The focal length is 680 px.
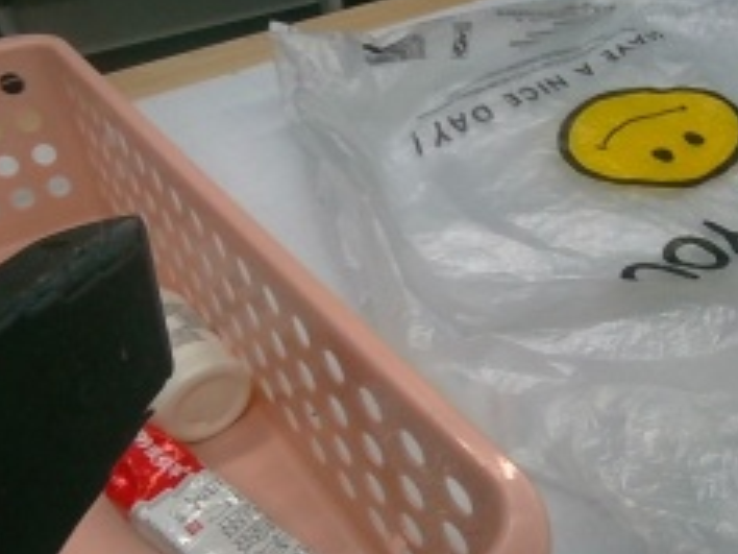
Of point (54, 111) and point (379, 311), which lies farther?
point (54, 111)

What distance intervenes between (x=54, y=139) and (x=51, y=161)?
1.1cm

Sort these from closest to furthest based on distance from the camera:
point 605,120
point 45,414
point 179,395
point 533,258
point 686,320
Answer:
point 45,414 < point 179,395 < point 686,320 < point 533,258 < point 605,120

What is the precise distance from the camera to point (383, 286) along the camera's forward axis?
28.6 cm

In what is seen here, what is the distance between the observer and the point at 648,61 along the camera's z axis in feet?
1.413

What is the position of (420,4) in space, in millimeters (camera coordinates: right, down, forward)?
(47, -238, 595)

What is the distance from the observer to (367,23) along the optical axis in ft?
1.848

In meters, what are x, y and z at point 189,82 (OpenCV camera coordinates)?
(-0.111, -0.123, 0.451)

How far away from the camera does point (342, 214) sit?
327mm

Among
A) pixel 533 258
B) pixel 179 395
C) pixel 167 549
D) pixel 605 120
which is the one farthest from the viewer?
pixel 605 120

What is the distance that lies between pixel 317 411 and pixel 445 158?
0.668ft

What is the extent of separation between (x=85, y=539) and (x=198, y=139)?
23.9 centimetres

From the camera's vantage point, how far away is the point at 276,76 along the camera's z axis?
0.445m

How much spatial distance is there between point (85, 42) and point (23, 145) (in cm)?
152.9

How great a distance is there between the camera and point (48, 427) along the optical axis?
0.067 metres

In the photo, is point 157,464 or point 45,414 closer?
point 45,414

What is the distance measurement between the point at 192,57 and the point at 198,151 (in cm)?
18.2

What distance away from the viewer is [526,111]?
0.387 metres

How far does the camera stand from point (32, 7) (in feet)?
5.162

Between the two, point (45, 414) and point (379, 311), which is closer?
point (45, 414)

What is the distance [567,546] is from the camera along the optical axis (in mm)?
193

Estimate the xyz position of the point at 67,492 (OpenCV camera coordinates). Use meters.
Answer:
(-0.029, 0.021, 0.070)

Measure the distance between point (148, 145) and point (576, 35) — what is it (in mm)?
344
